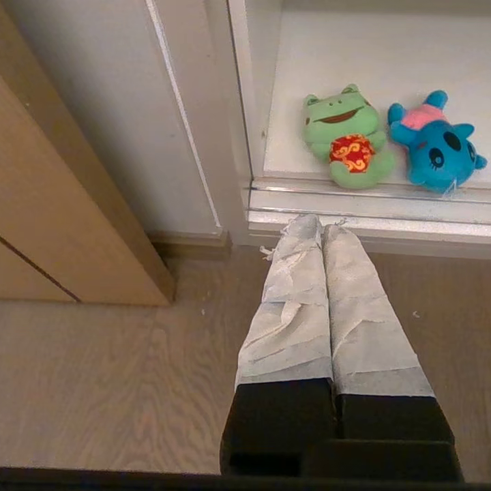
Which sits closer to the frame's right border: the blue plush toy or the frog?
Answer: the blue plush toy
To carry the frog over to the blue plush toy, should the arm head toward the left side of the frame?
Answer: no
